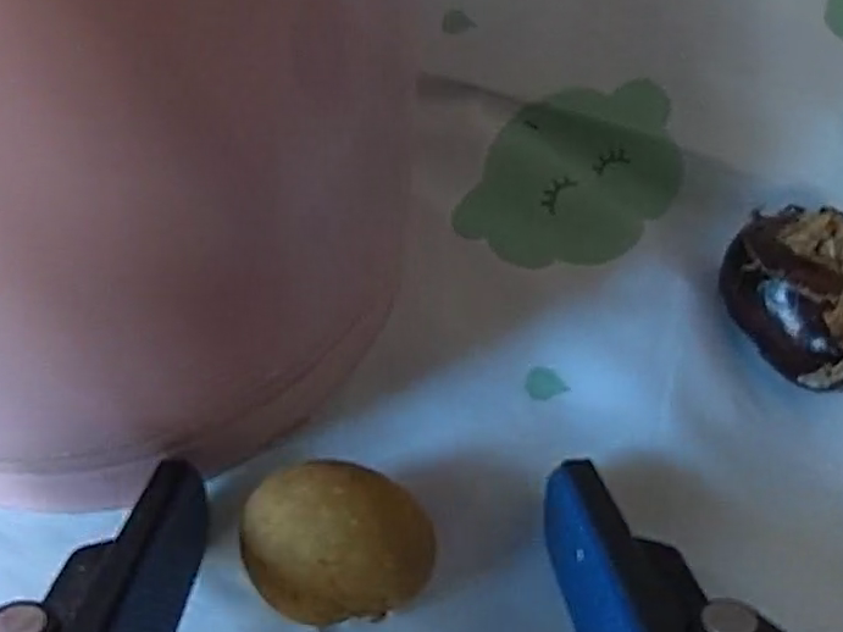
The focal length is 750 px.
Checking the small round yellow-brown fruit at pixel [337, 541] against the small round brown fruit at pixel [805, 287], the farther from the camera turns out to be the small round brown fruit.
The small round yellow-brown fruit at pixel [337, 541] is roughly 28 mm across.
